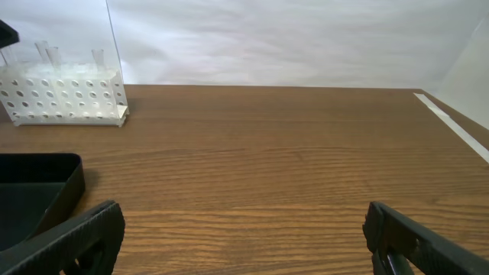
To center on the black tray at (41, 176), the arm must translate left.
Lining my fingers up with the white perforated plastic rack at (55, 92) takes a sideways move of 32 cm left.
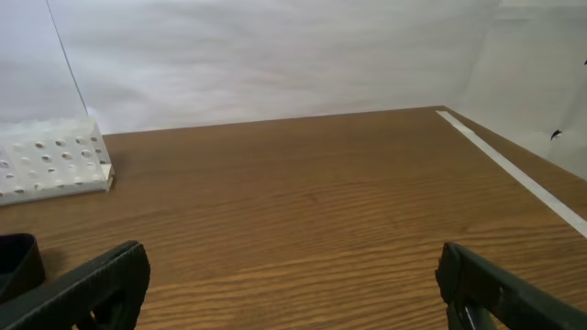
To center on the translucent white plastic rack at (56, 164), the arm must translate left.
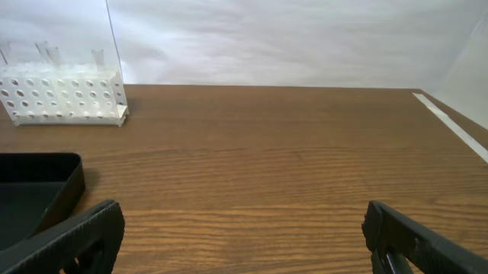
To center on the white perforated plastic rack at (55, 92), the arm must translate left.
